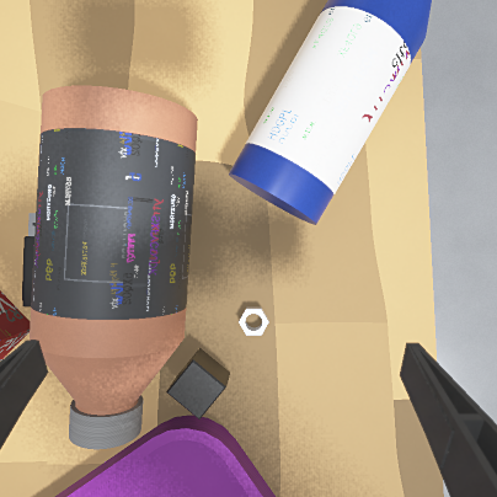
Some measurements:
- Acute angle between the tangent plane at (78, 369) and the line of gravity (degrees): 56°
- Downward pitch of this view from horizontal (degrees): 87°
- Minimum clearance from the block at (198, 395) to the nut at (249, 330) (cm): 2.2 centimeters
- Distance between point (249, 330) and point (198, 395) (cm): 3.8 centimeters
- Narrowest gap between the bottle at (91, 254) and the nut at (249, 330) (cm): 2.8 centimeters
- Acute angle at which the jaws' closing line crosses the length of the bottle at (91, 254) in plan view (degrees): 86°
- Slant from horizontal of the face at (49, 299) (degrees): 24°
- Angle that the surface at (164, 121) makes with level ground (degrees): 49°
